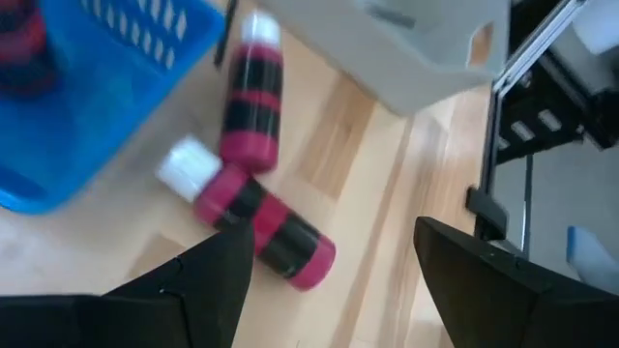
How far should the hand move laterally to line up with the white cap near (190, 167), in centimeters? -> My estimate is 6.7 cm to the left.
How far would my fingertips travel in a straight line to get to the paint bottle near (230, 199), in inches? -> I'd put it at 2.5 in.
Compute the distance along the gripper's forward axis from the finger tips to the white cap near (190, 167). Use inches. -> 1.7 in ahead.
